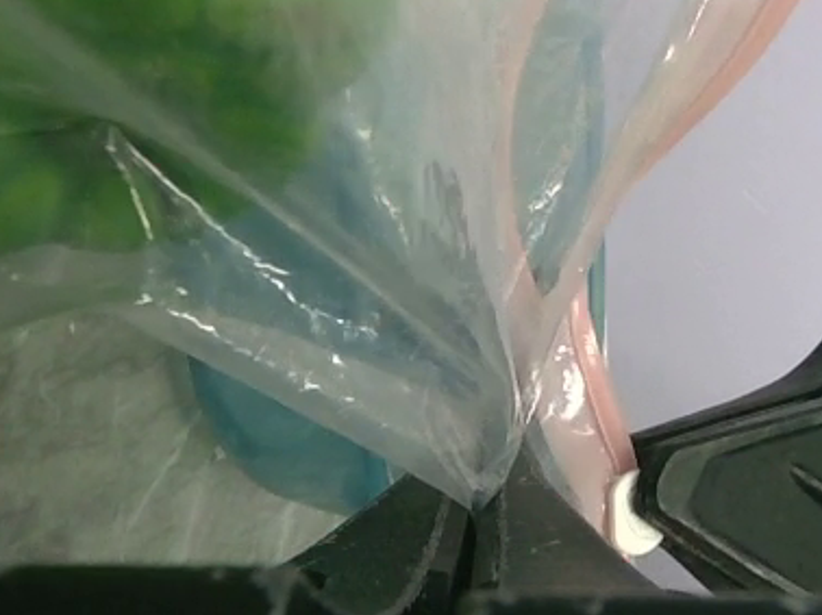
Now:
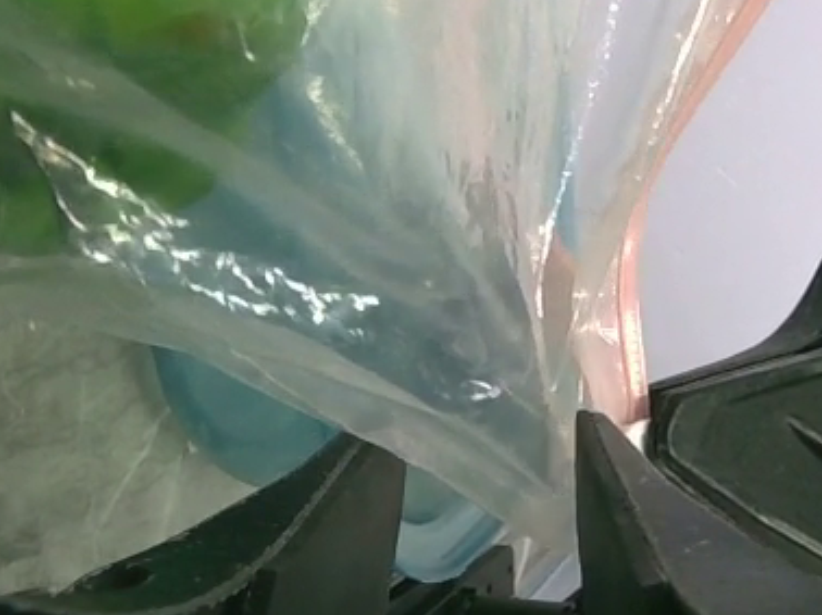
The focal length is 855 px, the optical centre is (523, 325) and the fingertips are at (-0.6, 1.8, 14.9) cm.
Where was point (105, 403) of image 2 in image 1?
[138, 406]
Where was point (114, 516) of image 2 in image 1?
[141, 520]
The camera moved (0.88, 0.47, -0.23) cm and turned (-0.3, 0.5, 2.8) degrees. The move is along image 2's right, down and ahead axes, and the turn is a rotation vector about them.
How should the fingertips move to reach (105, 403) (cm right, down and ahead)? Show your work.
Same point in image 1: (138, 406)
Lens distortion: small
Without the rotation = (138, 406) rotated by (0.3, -0.5, -2.8) degrees = (134, 421)
Parallax in x = 134 - 105 = 29 px
Pixels from centre = 134 - 523 = -389 px
Depth = (focal length · move right - pixels from centre · move ahead) / parallax = (855 · 0.88 - (-389) · (-0.23)) / 29 = (752.4 - 89.47) / 29 = 662.93 / 29 = 22.9 cm
Right of the camera = (x - centre x) · depth / focal length = (105 - 523) · 22.9 / 855 = -11.2 cm
Down from the camera = (y - centre y) · depth / focal length = (403 - 325) · 22.9 / 855 = 2.1 cm
Offset = (right, down, depth) - fingertips = (-11.2, 2.1, 22.9) - (-0.6, 1.8, 14.9) = (-10.6, 0.3, 8.0) cm
Would the fingertips close on that exact spot? no
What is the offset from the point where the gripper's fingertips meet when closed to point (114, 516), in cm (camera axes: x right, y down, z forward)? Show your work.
Same point in image 1: (141, 520)
Lens distortion: small
Without the rotation = (141, 520) rotated by (0.3, -0.5, -2.8) degrees = (142, 535)
Parallax in x = 142 - 114 = 28 px
Pixels from centre = 142 - 523 = -381 px
Depth = (focal length · move right - pixels from centre · move ahead) / parallax = (855 · 0.88 - (-381) · (-0.23)) / 28 = (752.4 - 87.63) / 28 = 664.77 / 28 = 23.7 cm
Right of the camera ≈ -11.5 cm
Down from the camera ≈ 5.4 cm
Offset = (right, down, depth) - fingertips = (-11.5, 5.4, 23.7) - (-0.6, 1.8, 14.9) = (-10.9, 3.6, 8.8) cm
Would the fingertips close on that exact spot? no
